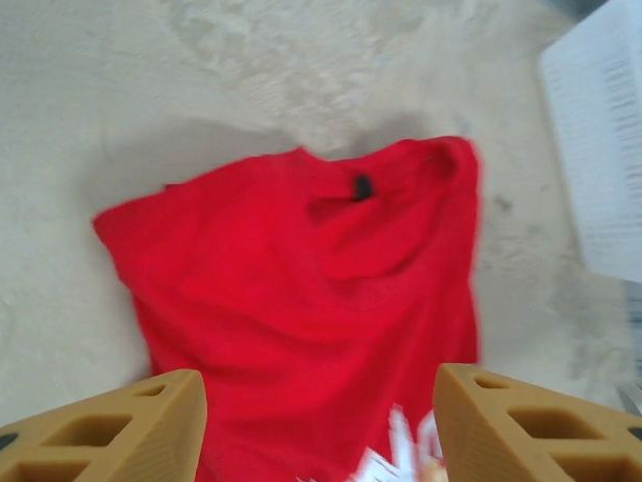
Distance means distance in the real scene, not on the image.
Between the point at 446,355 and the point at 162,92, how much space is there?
23.8cm

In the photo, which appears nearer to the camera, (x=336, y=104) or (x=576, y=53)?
(x=336, y=104)

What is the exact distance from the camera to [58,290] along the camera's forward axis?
0.576ft

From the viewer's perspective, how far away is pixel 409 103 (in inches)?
13.36

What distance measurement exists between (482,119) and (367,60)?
0.157 meters

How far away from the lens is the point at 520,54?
474 mm

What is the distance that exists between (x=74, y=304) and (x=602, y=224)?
52.5cm

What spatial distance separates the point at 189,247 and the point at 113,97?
0.282 feet

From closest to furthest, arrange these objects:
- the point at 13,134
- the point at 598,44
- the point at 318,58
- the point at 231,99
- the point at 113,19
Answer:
the point at 13,134, the point at 113,19, the point at 231,99, the point at 318,58, the point at 598,44

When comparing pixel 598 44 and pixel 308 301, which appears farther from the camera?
pixel 598 44

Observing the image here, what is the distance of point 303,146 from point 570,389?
0.423 m

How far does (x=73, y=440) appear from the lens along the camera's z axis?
2.73 inches

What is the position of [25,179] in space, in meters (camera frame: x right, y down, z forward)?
(-0.127, -0.027, 0.172)

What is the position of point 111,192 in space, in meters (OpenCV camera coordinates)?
(-0.100, -0.023, 0.193)

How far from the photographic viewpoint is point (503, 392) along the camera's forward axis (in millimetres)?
76

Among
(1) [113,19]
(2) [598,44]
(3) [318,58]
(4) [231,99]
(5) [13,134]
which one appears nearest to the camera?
(5) [13,134]

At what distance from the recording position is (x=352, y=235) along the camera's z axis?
0.261 metres

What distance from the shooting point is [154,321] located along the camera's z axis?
0.183 m

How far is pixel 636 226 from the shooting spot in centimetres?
43.8

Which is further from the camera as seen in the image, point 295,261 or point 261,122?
point 261,122

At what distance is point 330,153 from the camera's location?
0.280 meters

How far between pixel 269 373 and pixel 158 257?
0.077 meters

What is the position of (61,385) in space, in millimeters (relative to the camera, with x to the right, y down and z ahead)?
(-111, 62, 173)
